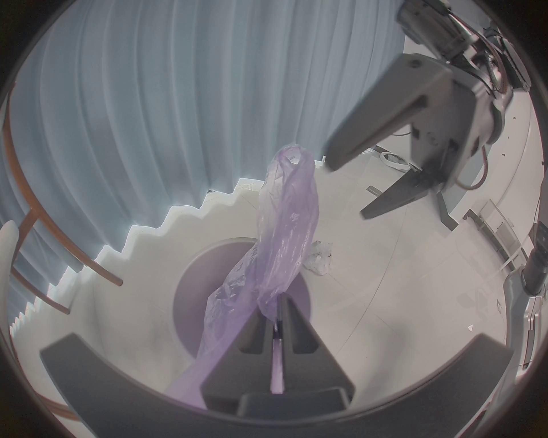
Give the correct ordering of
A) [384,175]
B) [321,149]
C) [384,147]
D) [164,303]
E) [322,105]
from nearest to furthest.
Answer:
[164,303]
[322,105]
[321,149]
[384,175]
[384,147]

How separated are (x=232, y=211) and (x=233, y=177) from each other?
15.3 cm

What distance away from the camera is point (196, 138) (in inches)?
18.36

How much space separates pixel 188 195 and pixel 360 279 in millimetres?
733

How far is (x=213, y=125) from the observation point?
45.6 centimetres

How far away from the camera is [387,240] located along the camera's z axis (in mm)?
626

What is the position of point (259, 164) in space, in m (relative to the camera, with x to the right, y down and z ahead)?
(-0.070, -0.278, 0.714)

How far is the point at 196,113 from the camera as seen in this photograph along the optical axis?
41.7 cm

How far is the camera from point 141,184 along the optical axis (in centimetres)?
38.2

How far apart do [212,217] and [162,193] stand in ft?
0.746

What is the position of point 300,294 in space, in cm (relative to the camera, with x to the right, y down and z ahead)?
(4.5, 12.8, 23.2)

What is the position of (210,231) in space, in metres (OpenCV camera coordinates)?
(-0.248, 0.047, 0.548)

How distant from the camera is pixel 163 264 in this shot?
42.8 cm

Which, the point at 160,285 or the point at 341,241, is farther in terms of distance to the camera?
the point at 341,241

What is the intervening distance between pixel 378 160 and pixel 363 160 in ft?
1.111

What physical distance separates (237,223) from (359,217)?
614 mm

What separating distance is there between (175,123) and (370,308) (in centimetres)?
85.7

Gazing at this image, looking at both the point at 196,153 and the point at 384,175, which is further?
the point at 384,175

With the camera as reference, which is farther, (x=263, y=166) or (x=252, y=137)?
(x=263, y=166)

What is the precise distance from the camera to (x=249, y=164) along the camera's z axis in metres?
0.711

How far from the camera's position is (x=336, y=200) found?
0.789 m

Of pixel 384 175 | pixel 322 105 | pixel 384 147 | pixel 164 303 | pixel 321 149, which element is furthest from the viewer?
pixel 384 147

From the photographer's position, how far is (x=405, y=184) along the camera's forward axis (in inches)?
4.36
